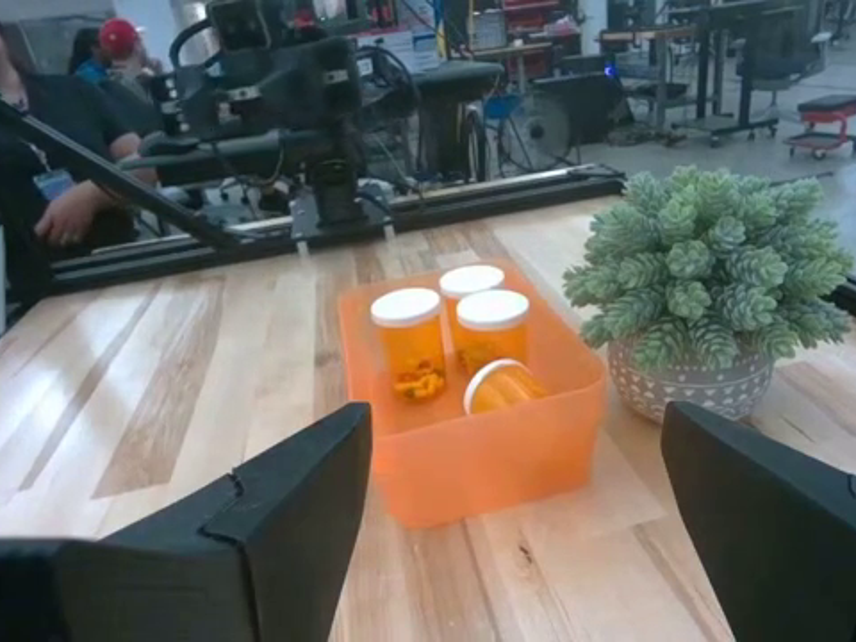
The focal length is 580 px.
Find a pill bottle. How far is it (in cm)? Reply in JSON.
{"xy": [409, 309], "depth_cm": 37.1}
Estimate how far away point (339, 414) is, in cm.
9.9
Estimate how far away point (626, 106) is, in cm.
361.3
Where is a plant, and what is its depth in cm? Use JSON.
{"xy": [708, 273], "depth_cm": 29.0}
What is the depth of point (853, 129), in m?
3.537
